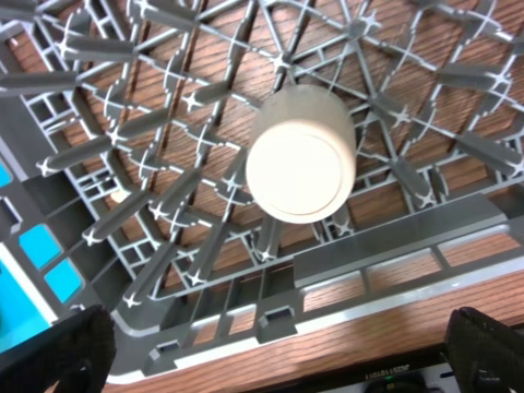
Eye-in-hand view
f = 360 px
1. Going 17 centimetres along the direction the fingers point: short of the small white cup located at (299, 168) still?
no
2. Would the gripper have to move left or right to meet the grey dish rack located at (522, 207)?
right
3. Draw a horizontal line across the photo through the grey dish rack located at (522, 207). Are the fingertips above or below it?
below
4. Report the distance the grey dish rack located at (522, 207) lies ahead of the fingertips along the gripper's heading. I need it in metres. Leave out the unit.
0.156
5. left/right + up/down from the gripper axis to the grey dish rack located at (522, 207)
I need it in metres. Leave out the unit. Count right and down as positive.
0.173, 0.043
